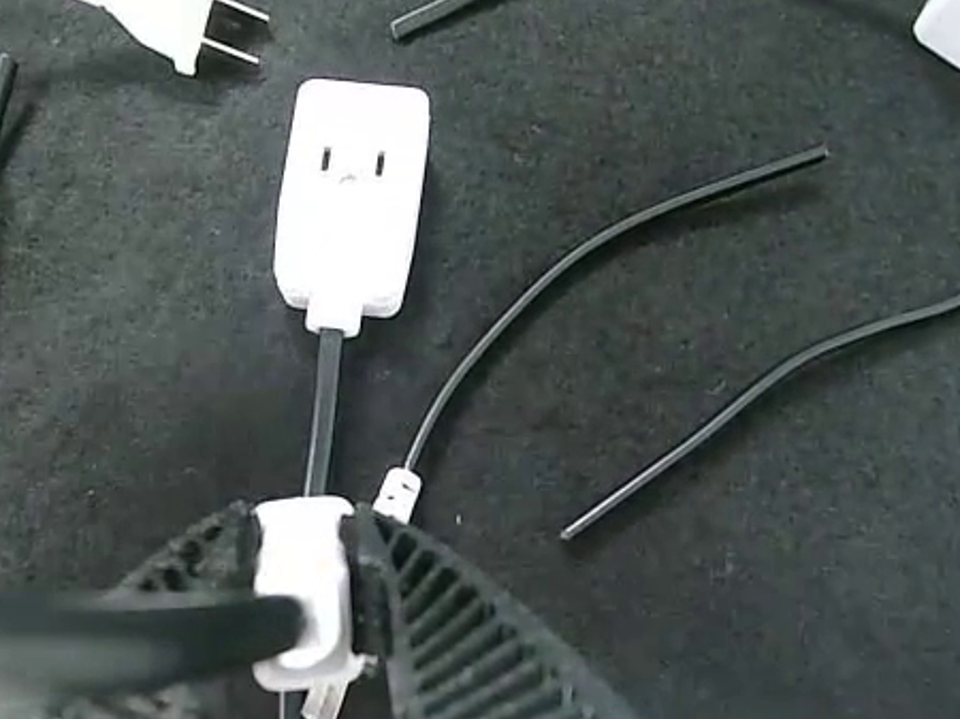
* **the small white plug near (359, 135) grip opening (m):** 0.030
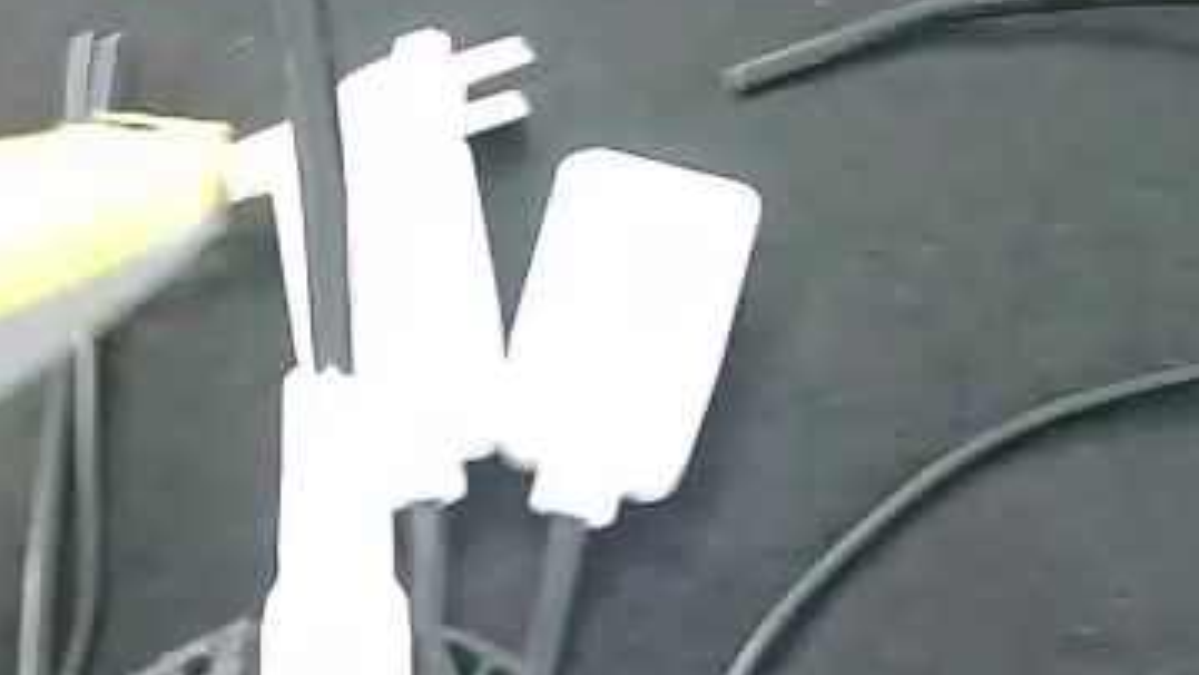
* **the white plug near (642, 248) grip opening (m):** 0.031
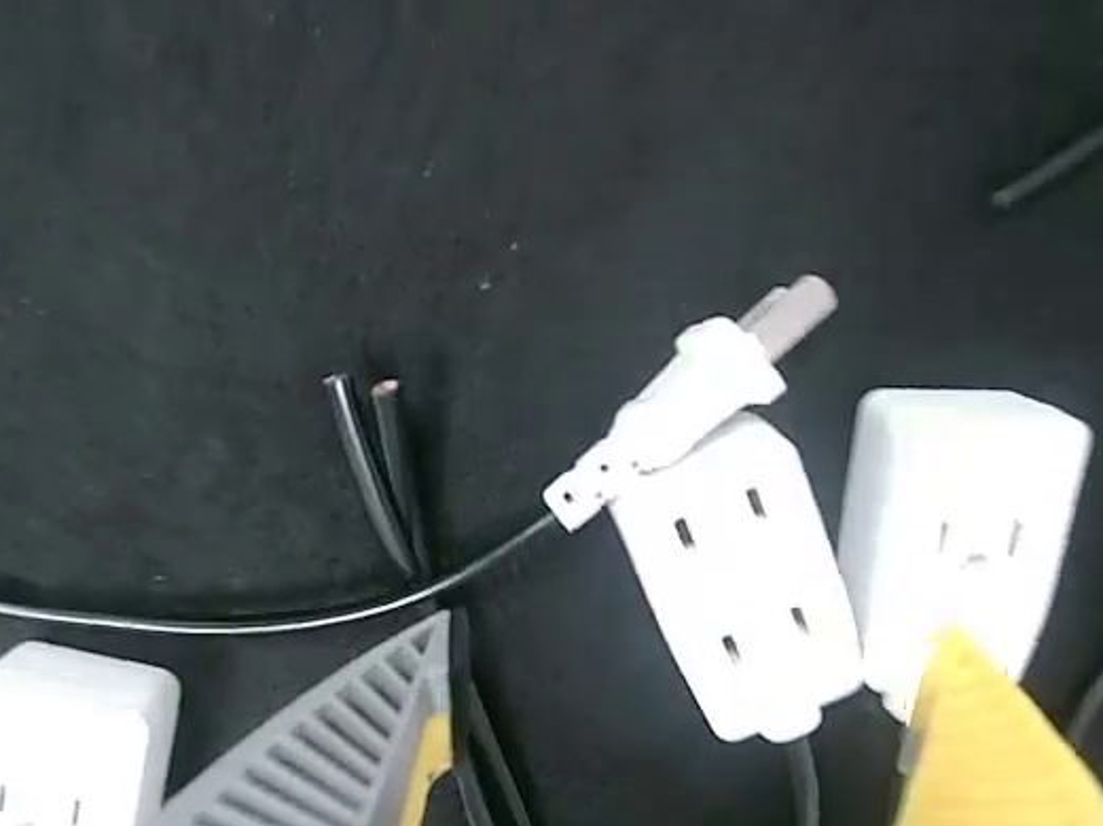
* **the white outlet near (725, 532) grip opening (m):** 0.029
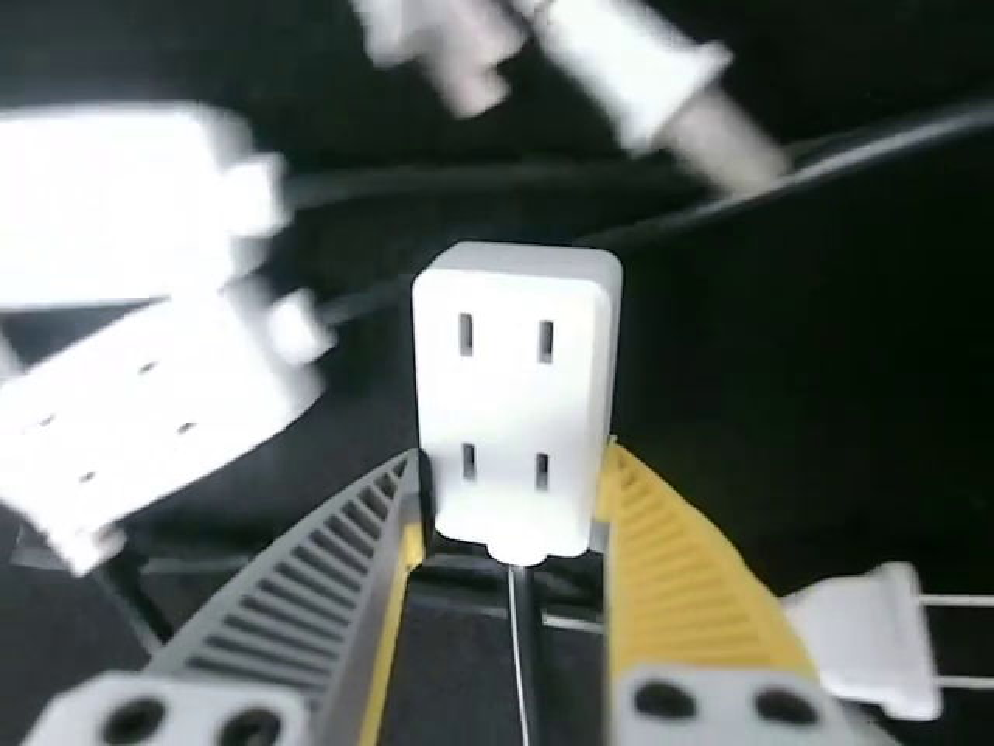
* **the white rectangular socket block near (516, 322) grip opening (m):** 0.030
